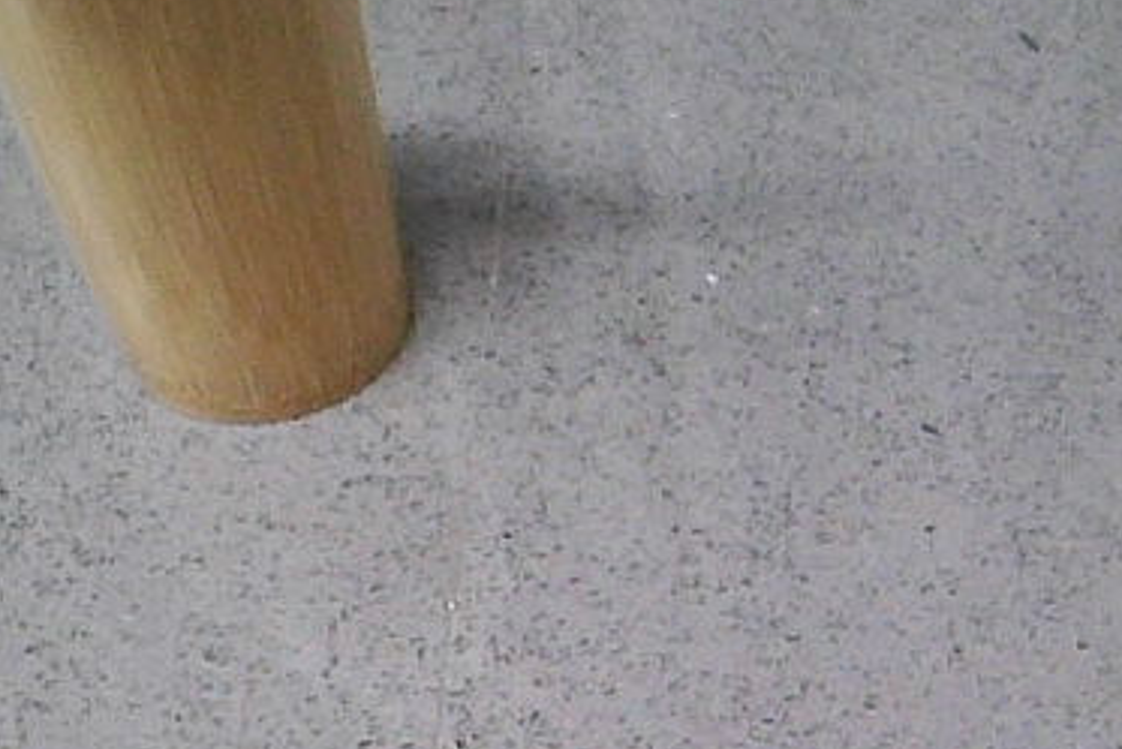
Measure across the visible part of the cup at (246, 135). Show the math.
Physical span ≈ 7.6 cm
Opposite edges: (41, 173), (378, 112)
Span in pixels = √((378 − 41)² + (173 − 112)²) = 342 px
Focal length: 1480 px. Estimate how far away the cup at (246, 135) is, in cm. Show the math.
Distance from the camera = focal length × physical span ÷ span in pixels = 1480 × 7.6 ÷ 342 = 32.9 cm
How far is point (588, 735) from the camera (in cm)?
34.4
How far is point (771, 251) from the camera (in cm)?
43.8
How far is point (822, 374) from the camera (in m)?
0.410
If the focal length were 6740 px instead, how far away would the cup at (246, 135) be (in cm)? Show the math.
Distance from the camera = focal length × physical span ÷ span in pixels = 6740 × 7.6 ÷ 342 = 149.8 cm
